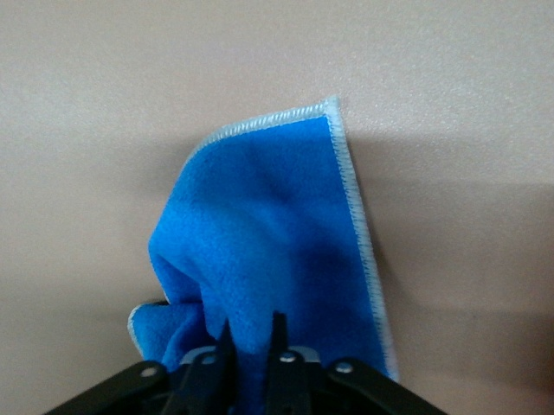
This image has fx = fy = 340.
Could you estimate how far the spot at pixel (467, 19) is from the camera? Approx. 5.4 in
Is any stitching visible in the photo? Yes, stitching is visible in the photo.
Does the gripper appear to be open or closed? The gripper appears to be mostly closed, with only a narrow gap between its fingers.
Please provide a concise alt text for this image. A robotic gripper at the bottom of the frame with a blue fabric item against a plain beige surface.
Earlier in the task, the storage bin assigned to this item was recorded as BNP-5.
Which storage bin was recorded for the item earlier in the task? The storage bin recorded for the item was BNP-5.
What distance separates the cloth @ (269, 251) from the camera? Approx. 5.6 in
